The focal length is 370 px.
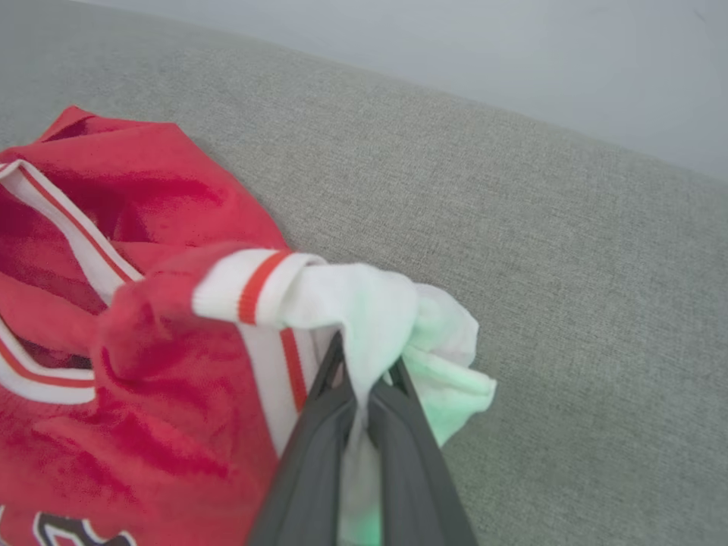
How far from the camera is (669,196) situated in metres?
0.237

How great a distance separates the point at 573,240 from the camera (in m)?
0.215

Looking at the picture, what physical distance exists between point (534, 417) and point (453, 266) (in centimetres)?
8.1

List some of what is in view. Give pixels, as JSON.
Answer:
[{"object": "white sleeve", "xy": [393, 319]}]

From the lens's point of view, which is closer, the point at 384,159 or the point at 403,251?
the point at 403,251

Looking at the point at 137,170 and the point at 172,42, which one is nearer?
the point at 137,170

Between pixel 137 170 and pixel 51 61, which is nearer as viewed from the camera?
pixel 137 170

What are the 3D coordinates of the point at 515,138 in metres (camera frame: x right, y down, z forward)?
(0.103, -0.092, 0.259)

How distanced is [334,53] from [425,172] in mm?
280

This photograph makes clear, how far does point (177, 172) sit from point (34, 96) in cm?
20.6

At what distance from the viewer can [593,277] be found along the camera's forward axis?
203 mm

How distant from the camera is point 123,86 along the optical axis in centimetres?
28.3

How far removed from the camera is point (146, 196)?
7.69 inches

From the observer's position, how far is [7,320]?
147 millimetres

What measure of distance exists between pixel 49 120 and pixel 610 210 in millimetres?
389

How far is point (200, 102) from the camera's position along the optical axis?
0.888 feet

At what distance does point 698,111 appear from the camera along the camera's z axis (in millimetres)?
334

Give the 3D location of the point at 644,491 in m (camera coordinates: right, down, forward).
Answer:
(0.118, 0.092, 0.158)
